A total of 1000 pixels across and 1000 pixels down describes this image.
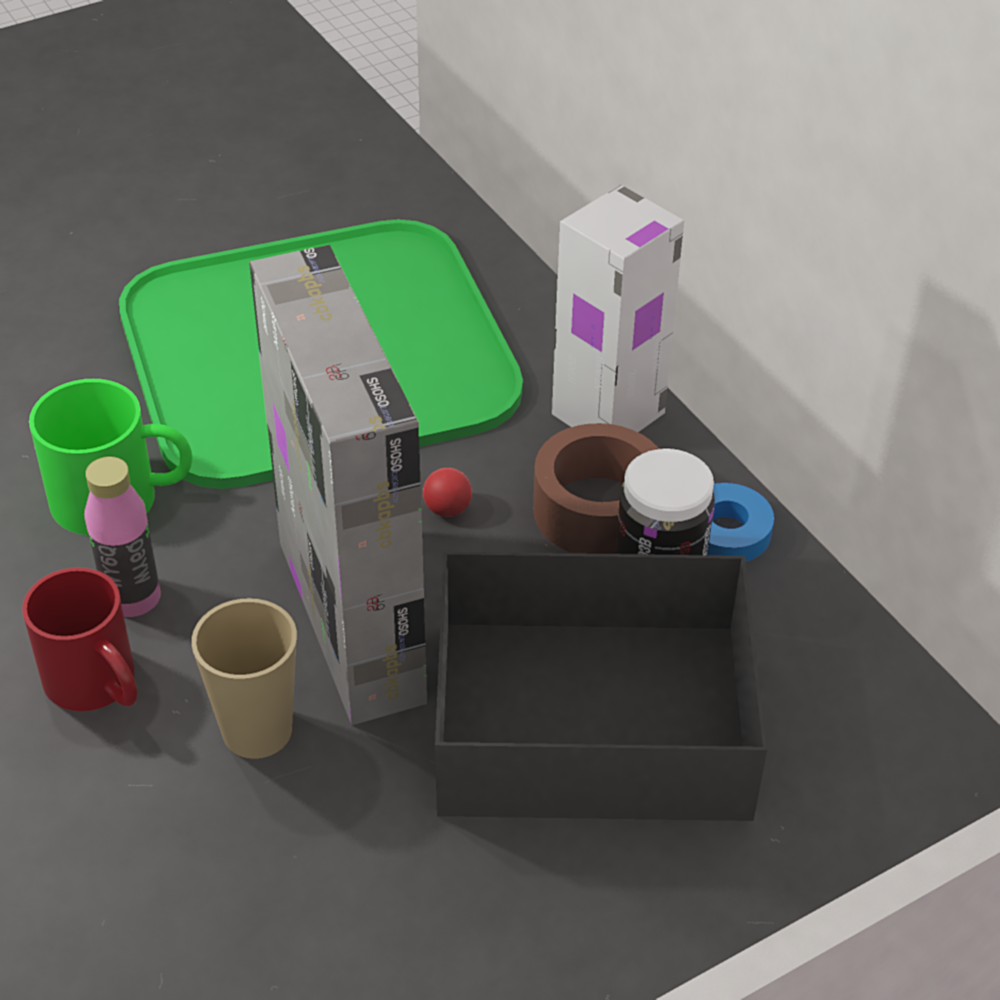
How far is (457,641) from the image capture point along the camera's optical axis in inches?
53.86

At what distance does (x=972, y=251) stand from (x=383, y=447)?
627 millimetres

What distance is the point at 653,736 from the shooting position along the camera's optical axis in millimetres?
1307

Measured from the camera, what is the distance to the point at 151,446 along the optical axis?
1.519 m

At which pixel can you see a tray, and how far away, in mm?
(218, 350), 1602 mm

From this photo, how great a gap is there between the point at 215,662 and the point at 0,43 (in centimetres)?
98.2

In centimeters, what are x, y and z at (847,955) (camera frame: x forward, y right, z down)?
(88.1, 17.0, 22.3)

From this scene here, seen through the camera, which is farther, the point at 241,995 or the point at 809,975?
the point at 241,995

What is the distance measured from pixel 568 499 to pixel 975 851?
57.0 cm

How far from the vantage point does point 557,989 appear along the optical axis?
1166mm

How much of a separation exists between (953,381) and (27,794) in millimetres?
863

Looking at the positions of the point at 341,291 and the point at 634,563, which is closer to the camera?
the point at 341,291

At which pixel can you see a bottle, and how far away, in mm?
(121, 535), 1322 mm

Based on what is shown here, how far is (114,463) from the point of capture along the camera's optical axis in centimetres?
131.1

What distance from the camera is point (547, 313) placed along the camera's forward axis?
164.8 cm

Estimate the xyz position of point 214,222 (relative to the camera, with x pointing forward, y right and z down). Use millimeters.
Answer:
(1739, -276, -268)

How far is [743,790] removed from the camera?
4.049 ft

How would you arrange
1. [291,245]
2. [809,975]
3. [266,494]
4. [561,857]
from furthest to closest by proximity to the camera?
[291,245]
[266,494]
[561,857]
[809,975]

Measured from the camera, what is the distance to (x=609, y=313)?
142.0cm
